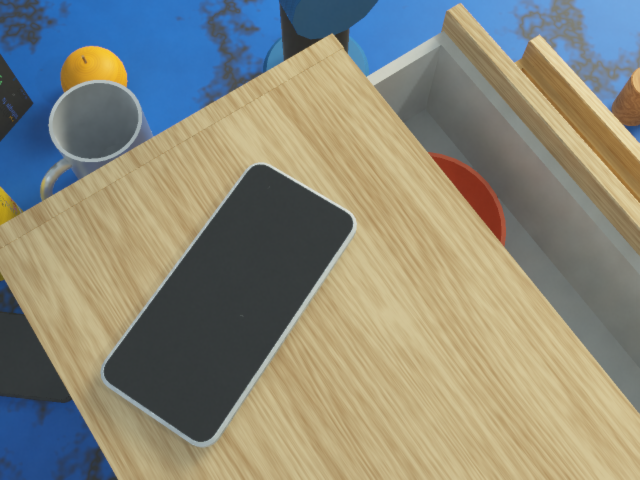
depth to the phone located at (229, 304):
42.3cm
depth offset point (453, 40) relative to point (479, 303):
9.8cm
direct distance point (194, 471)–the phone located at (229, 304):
8.7cm
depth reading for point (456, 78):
53.8cm
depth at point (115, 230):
44.6cm
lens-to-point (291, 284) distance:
42.7cm
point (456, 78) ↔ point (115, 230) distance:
25.1cm
